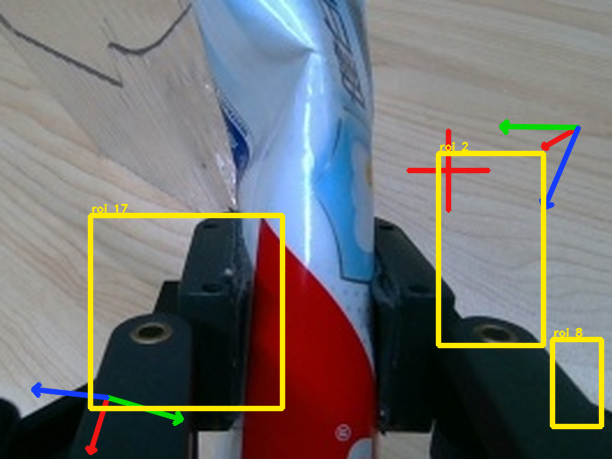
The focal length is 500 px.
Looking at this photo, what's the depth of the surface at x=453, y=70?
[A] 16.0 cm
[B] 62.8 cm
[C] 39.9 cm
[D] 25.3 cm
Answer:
[D] 25.3 cm
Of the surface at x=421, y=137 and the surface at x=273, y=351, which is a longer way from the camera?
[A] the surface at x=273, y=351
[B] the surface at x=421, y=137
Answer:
[B] the surface at x=421, y=137
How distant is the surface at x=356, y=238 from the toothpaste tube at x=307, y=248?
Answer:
0.8 cm.
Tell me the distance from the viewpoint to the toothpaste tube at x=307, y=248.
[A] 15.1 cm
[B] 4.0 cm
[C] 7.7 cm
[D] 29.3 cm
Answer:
[C] 7.7 cm
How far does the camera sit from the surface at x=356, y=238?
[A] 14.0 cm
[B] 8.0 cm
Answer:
[B] 8.0 cm
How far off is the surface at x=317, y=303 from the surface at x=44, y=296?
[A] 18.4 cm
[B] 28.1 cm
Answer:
[A] 18.4 cm
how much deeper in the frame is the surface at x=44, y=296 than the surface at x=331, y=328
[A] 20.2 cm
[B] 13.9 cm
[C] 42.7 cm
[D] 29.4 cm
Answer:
[B] 13.9 cm
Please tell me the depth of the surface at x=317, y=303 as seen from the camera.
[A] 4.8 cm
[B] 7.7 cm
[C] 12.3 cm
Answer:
[B] 7.7 cm
